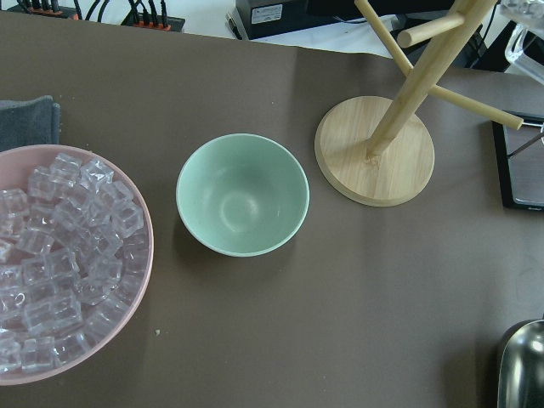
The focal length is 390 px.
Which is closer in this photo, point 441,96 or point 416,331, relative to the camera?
point 441,96

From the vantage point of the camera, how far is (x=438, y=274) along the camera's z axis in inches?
17.59

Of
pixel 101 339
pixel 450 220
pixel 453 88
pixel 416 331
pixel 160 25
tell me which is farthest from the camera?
pixel 160 25

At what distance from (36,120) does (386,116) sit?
395 millimetres

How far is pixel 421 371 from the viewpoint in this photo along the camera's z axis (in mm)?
408

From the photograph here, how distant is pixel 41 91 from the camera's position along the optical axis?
19.02 inches

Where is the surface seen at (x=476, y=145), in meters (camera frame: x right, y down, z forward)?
(0.266, -0.075, 0.514)

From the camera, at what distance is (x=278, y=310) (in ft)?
1.366

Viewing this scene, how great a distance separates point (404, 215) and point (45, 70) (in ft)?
1.572

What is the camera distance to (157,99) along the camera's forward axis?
1.622ft

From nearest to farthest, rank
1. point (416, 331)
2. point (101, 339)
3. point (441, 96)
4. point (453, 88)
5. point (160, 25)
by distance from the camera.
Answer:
point (101, 339) < point (441, 96) < point (416, 331) < point (453, 88) < point (160, 25)

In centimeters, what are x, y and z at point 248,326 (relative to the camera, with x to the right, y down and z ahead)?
(-2.5, 12.9, 40.8)

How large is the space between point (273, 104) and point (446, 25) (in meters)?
0.267

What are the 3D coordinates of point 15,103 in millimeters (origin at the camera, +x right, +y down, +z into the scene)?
(-305, -118, 465)

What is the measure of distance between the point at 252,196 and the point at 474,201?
10.80 inches

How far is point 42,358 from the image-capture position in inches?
12.40

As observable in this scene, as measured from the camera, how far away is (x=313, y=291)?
42.7 cm

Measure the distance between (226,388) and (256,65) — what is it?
39.2 cm

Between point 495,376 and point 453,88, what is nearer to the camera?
point 495,376

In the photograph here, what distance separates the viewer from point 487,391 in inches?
16.00

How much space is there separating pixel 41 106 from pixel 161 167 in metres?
0.157

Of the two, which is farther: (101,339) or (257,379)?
(257,379)

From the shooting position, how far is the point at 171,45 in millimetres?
525
